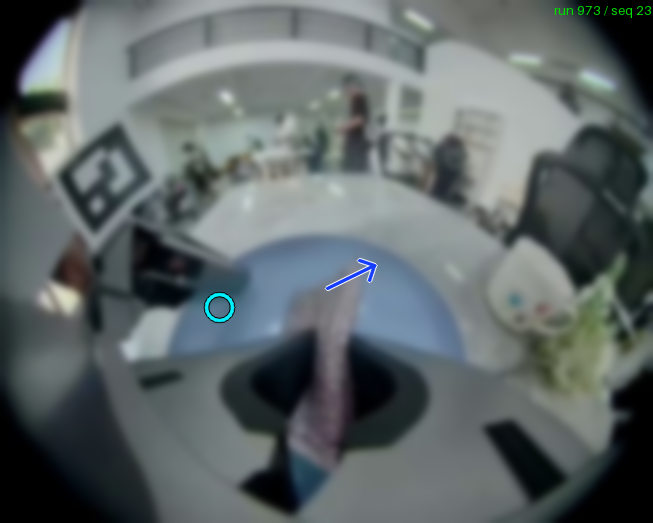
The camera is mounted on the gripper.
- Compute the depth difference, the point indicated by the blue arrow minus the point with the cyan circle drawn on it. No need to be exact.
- The gap is 4 cm.
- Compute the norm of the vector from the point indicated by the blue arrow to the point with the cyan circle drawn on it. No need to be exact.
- Just about 18 cm.
